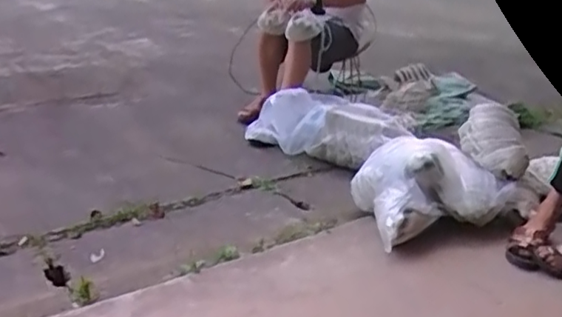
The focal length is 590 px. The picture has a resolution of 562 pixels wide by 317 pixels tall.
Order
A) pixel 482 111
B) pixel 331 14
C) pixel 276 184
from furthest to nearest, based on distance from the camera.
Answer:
pixel 331 14 > pixel 276 184 > pixel 482 111

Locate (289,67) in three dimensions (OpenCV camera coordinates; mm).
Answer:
(40, -423, 2738)

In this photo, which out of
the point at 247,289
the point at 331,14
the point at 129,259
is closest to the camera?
the point at 247,289

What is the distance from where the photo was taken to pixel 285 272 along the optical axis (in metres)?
1.509

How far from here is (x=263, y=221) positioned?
6.037 feet

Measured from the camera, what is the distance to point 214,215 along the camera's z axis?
186.3cm

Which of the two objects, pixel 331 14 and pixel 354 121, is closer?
pixel 354 121

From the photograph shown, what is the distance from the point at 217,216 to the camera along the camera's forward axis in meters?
1.852

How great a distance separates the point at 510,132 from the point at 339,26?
4.000 ft

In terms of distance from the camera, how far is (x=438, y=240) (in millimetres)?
1686

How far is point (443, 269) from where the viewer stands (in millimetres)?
1569

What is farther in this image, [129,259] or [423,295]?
[129,259]

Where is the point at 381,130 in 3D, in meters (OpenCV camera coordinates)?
(0.402, -0.110, 2.336)

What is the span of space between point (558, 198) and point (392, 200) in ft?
1.587

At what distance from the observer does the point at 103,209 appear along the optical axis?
1.961m

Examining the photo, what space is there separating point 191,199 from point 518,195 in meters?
1.058

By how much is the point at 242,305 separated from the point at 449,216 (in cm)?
72.4

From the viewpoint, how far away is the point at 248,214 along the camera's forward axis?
188.3cm

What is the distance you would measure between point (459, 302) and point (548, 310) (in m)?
0.206

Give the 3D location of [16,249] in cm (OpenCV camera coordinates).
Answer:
(-75.7, 26.2, 168.2)

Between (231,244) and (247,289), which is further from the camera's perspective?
(231,244)

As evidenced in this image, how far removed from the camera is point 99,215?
1874 mm

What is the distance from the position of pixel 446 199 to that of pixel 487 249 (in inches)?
7.15
